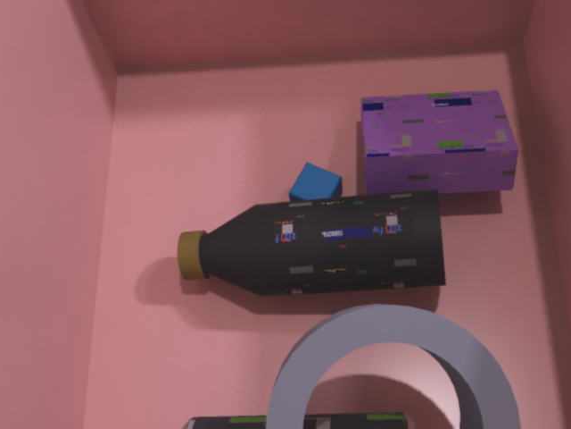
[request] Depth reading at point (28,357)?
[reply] 385 mm
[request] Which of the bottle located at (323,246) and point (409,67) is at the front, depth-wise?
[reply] the bottle located at (323,246)
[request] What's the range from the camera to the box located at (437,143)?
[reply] 457 mm
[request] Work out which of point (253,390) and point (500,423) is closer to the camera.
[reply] point (500,423)
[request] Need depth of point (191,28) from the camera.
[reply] 524 mm
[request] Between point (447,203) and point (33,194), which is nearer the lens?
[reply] point (33,194)
